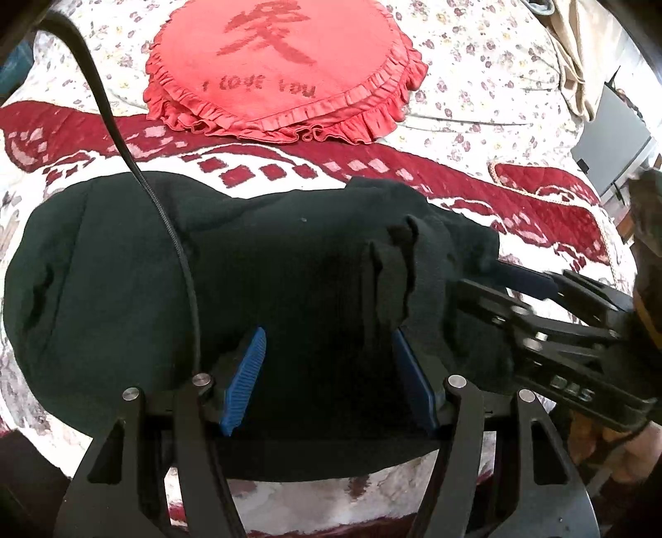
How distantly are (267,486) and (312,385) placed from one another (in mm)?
80

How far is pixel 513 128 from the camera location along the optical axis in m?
0.422

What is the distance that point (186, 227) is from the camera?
116 mm

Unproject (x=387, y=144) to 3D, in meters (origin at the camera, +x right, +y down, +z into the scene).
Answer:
(0.105, -0.223, 0.402)

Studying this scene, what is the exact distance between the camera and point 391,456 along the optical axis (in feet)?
0.342

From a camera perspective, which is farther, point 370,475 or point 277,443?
point 370,475

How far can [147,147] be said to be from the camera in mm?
196

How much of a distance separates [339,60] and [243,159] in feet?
0.607

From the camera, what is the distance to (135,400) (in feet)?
0.182

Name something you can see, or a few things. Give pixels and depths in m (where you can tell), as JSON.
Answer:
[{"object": "red-and-white blanket", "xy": [414, 174], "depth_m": 0.279}, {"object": "pants", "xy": [257, 290], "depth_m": 0.117}, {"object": "black cable", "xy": [166, 215]}, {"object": "red frilled cushion", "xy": [286, 70], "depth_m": 0.225}, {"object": "floral sheet", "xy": [476, 62]}]

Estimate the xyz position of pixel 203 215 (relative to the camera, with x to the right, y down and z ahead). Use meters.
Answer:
(-0.065, -0.029, 0.121)

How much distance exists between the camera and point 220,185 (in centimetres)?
18.9

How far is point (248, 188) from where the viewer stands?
195 mm

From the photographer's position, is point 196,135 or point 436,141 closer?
point 196,135

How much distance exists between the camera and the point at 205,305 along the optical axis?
4.26 inches

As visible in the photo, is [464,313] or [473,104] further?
[473,104]

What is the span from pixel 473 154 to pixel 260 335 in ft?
1.845

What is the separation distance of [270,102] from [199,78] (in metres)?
0.098
